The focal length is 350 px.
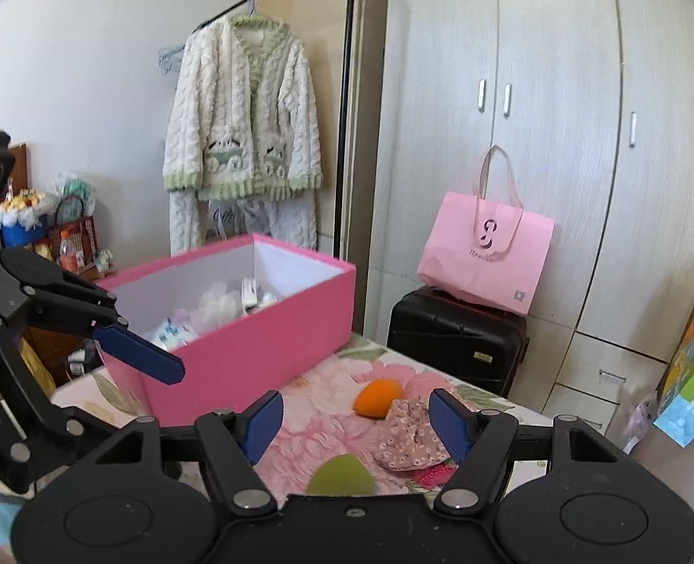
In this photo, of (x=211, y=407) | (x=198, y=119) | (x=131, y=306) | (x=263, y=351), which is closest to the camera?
(x=211, y=407)

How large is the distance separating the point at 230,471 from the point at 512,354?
83.7cm

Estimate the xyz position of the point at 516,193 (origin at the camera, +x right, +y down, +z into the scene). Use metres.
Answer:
(0.455, -0.249, 0.858)

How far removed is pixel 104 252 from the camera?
1.207 meters

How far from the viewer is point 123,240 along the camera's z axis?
1383 mm

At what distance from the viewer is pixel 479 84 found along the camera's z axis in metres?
0.817

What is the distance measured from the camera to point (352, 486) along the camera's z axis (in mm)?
239

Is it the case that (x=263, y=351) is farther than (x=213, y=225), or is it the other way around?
(x=213, y=225)

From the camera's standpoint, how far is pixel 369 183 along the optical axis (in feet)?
3.941

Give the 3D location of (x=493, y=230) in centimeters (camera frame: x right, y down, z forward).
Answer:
(37.1, -13.7, 83.7)

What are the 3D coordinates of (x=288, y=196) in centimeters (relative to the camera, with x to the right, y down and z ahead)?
(-20.8, -30.9, 123.6)

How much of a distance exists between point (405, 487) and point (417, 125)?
95.7 centimetres

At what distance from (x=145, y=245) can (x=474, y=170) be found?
4.703 ft

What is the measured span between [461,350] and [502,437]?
798 millimetres

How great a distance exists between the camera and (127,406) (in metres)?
0.317

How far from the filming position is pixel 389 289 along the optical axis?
1.176 meters

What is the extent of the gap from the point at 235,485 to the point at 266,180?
117.0 centimetres

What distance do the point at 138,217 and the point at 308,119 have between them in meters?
0.912

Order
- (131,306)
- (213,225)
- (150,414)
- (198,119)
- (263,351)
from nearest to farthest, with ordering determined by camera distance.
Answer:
1. (150,414)
2. (263,351)
3. (131,306)
4. (198,119)
5. (213,225)

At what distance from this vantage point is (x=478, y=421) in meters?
0.097

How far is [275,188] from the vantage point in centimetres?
117.2

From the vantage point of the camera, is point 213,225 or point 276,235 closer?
point 276,235
